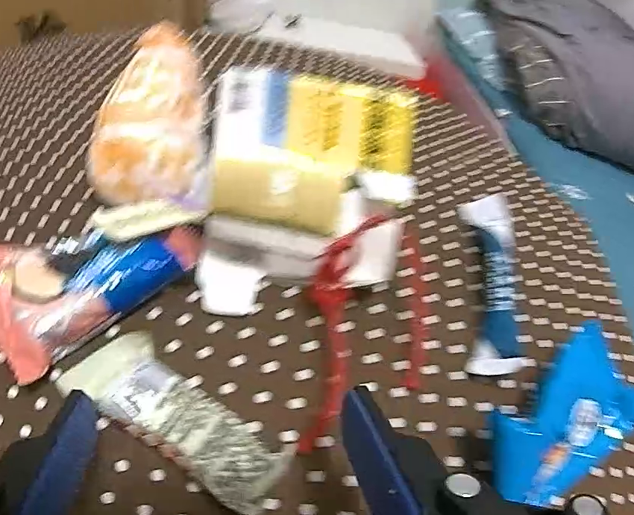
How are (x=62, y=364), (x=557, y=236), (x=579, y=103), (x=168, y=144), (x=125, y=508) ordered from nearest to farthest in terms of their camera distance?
1. (x=125, y=508)
2. (x=62, y=364)
3. (x=168, y=144)
4. (x=557, y=236)
5. (x=579, y=103)

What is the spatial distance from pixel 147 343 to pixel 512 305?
0.15m

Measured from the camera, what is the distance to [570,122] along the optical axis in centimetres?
93.9

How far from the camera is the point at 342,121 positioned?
216mm

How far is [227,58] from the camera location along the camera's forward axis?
33.6 cm

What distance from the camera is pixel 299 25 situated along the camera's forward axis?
1331 mm

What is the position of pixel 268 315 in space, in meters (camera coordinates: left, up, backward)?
(0.018, -0.022, -0.175)

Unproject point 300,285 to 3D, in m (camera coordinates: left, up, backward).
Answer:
(0.007, -0.011, -0.187)

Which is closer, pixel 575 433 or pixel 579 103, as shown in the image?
pixel 575 433

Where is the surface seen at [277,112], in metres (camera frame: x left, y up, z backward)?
(0.017, 0.069, -0.212)

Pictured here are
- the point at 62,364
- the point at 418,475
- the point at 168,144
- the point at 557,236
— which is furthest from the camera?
the point at 557,236

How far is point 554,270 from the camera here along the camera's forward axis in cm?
22.6

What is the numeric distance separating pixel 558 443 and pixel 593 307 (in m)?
0.10

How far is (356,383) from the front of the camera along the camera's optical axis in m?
0.16

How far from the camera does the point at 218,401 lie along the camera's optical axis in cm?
14.6

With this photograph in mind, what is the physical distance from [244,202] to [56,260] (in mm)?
73

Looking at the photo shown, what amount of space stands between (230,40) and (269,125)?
0.669ft

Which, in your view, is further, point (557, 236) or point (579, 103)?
point (579, 103)

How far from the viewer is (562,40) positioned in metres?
0.95

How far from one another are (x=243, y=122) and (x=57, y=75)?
0.20 metres

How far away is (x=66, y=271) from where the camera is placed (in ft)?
0.48

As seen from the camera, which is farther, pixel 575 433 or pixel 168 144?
pixel 168 144

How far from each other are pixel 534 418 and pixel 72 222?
207 millimetres
